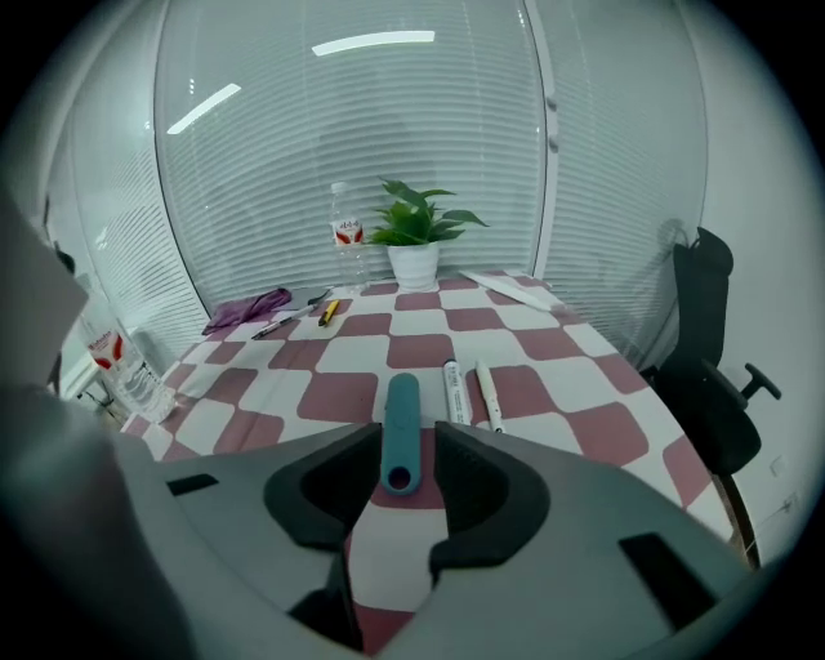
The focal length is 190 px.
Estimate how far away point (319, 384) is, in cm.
21.1
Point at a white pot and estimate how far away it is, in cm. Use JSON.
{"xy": [414, 262], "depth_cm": 35.2}
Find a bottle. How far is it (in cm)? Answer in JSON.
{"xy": [348, 232], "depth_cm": 35.0}
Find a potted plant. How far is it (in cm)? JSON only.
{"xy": [414, 235], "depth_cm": 33.2}
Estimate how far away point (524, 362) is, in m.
0.210
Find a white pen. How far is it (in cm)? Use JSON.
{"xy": [485, 379], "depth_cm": 18.6}
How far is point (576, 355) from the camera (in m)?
0.206
